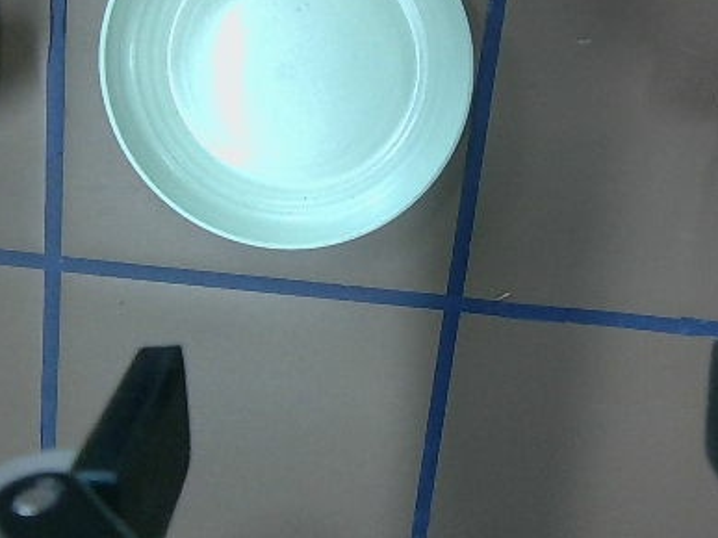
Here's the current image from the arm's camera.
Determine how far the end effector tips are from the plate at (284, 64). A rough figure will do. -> Approximately 331 millimeters.
